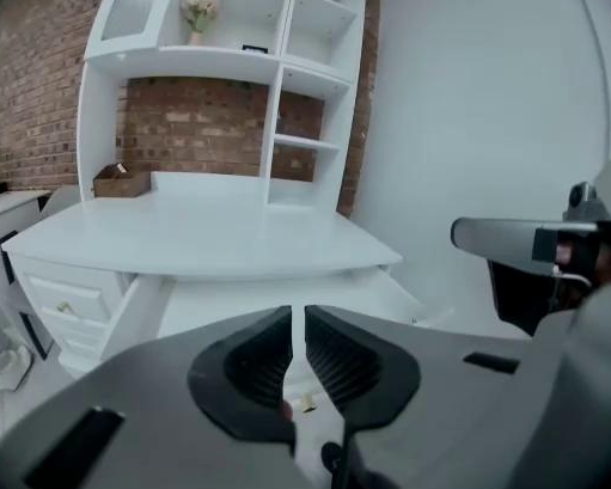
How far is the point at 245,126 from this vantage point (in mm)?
718

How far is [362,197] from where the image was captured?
3.424 ft

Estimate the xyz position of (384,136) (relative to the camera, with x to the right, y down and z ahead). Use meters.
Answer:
(0.434, -0.565, 0.827)

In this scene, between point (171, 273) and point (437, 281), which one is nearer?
point (171, 273)

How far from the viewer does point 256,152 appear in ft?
2.612

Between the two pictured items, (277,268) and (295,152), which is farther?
(295,152)

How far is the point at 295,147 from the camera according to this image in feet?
2.779

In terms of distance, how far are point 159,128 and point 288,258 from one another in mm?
879

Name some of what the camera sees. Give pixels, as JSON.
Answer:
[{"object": "drawer", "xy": [215, 303]}, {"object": "knob", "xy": [306, 403]}]

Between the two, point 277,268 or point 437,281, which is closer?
point 277,268

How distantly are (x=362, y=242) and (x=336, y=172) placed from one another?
32.9 cm

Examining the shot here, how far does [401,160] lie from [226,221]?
825mm

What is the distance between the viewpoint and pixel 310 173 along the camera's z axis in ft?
3.082

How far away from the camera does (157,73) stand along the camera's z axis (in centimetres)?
40.3

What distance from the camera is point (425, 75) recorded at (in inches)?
20.89

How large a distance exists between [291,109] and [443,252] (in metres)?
0.950

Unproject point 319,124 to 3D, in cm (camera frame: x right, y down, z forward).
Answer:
(8.2, -62.3, 82.2)

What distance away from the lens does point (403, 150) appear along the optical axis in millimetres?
745
